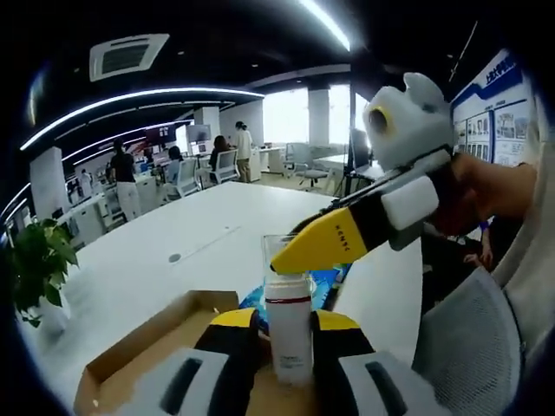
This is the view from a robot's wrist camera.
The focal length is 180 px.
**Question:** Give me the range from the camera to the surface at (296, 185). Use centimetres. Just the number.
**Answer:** 366.6

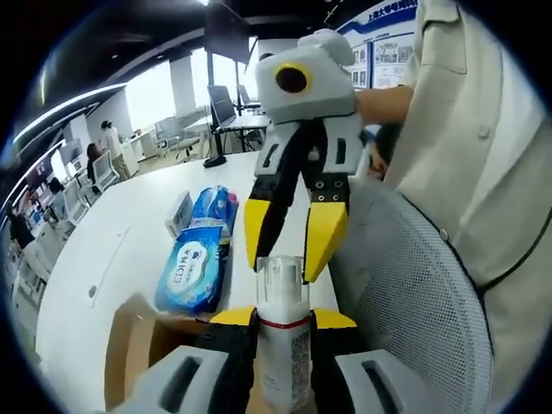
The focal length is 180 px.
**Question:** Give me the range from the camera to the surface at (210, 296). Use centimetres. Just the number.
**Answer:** 24.4

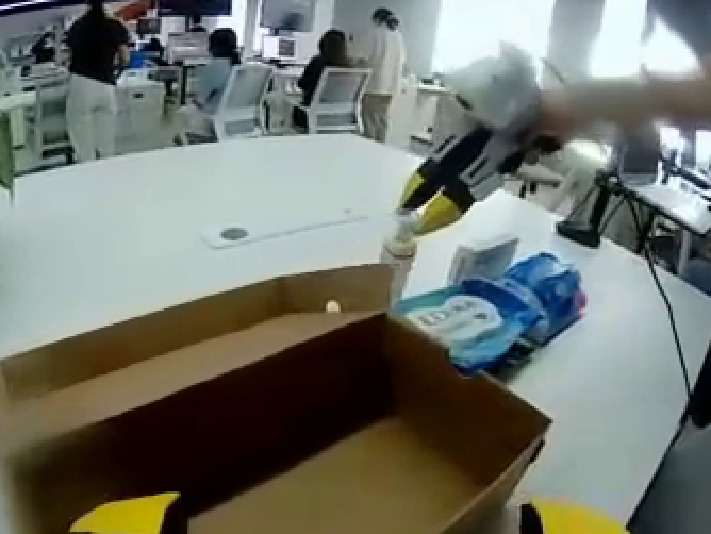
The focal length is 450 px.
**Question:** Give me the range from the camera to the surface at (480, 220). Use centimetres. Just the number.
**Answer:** 83.1

